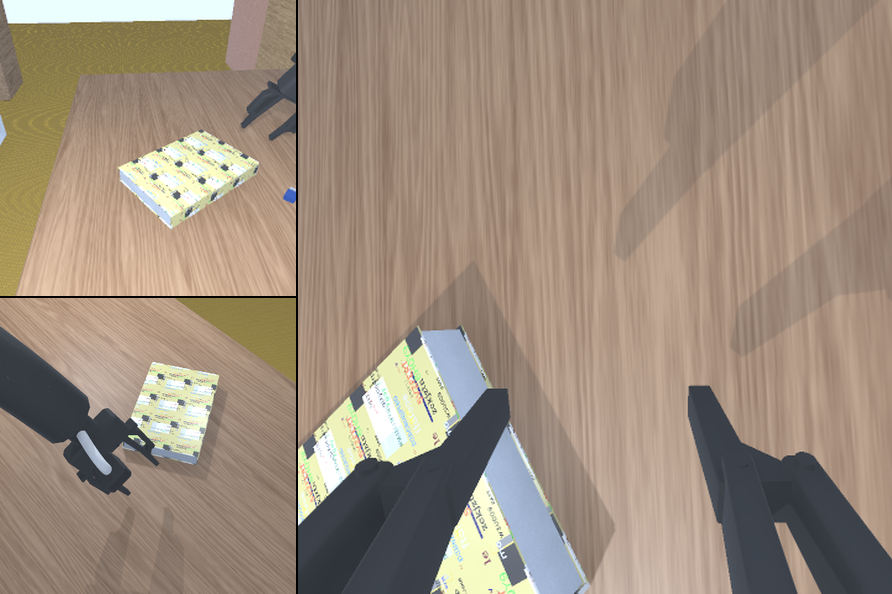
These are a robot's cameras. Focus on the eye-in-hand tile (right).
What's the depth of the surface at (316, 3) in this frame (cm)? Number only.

29.5

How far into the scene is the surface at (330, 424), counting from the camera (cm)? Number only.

21.8

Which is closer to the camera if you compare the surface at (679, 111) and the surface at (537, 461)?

surface at (679, 111)

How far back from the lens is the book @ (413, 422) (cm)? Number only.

18.5

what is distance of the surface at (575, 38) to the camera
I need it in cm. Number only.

17.9

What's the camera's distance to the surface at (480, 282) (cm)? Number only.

20.3

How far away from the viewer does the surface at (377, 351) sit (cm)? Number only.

24.4

